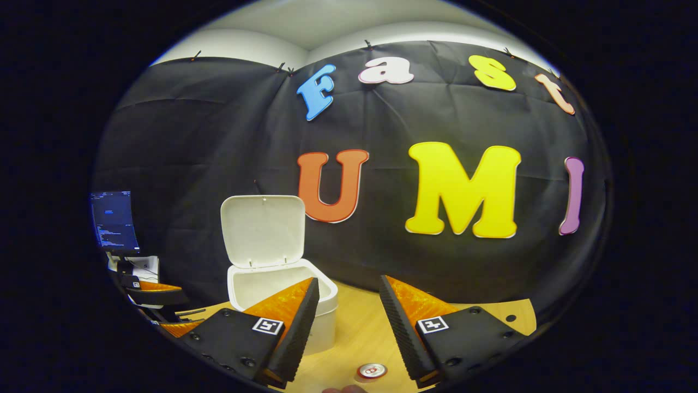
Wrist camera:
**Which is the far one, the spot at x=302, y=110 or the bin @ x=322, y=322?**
the spot at x=302, y=110

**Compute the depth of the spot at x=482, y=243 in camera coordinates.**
~39.0 centimetres

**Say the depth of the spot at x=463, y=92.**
~38.3 centimetres

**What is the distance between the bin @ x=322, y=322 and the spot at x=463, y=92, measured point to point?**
~81.9 centimetres

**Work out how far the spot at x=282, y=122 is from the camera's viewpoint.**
~72.0 centimetres

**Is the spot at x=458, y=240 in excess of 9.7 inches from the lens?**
yep

